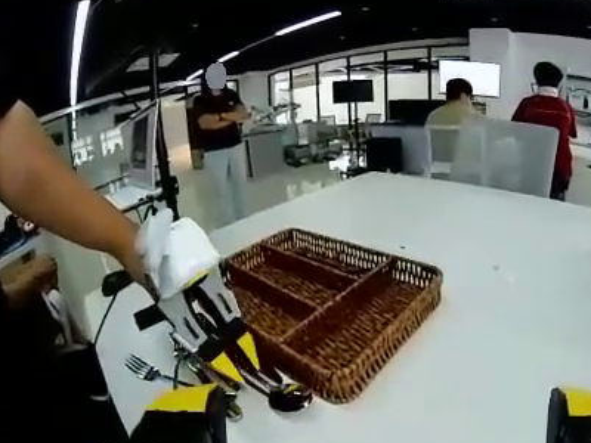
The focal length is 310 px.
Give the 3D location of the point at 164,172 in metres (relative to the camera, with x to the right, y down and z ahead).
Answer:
(-0.439, -0.166, 0.959)

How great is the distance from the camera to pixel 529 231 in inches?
23.65

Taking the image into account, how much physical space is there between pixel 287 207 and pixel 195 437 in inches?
36.62

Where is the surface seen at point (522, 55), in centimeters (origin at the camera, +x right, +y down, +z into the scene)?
(369.2, -317.0, 387.3)

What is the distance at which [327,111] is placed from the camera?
21.083 feet

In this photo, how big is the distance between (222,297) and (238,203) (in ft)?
8.784

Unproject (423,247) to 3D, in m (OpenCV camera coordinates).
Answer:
(0.267, 0.053, 0.613)

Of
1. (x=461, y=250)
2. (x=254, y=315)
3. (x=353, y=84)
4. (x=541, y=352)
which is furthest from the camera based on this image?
(x=353, y=84)

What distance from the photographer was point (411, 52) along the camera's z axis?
211.49 inches

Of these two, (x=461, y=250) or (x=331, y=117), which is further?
(x=331, y=117)

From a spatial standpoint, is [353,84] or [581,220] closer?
[581,220]

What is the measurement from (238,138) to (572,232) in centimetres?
259.4

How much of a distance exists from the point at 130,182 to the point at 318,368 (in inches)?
38.75

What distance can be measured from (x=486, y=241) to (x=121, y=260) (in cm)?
67.8

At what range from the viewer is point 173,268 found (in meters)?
0.272

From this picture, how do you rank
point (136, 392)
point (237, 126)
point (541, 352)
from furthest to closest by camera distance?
1. point (237, 126)
2. point (136, 392)
3. point (541, 352)

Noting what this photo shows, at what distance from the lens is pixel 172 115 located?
6.415 metres

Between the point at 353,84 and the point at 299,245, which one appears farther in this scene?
the point at 353,84

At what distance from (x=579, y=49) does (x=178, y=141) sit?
315.36 inches

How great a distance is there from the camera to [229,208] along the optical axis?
9.661 feet

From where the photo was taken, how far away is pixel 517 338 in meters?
0.315

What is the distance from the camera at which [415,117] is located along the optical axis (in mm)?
4913

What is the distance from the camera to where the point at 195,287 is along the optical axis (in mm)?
334
